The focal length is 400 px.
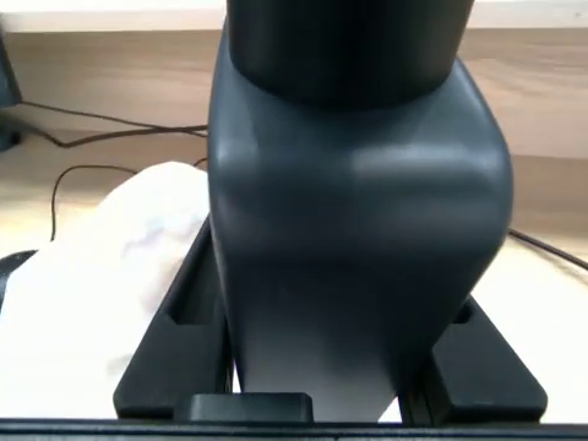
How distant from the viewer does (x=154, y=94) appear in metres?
0.48

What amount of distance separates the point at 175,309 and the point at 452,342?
5.6 centimetres

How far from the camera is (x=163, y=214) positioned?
232 mm

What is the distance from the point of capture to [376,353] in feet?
0.24

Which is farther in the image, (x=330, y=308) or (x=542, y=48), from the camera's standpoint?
(x=542, y=48)

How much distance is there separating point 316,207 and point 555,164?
486 millimetres

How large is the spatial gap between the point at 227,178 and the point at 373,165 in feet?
0.06

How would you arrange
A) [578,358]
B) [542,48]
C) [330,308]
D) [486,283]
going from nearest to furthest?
[330,308] < [578,358] < [486,283] < [542,48]

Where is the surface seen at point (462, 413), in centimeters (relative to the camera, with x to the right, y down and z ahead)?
(2.8, 3.3, 6.9)

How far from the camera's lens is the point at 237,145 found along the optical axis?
0.161ft

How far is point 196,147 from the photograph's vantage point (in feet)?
1.61

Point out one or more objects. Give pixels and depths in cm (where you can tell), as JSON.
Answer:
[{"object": "scanner", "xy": [353, 210], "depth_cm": 4.8}, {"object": "bag", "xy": [132, 270]}]

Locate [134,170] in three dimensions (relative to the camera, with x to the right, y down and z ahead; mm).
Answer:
(-187, -58, 461)

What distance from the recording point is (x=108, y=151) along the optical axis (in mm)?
491

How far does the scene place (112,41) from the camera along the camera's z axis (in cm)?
44.4

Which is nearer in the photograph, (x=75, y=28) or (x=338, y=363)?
(x=338, y=363)

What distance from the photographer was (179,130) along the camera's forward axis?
0.50 meters
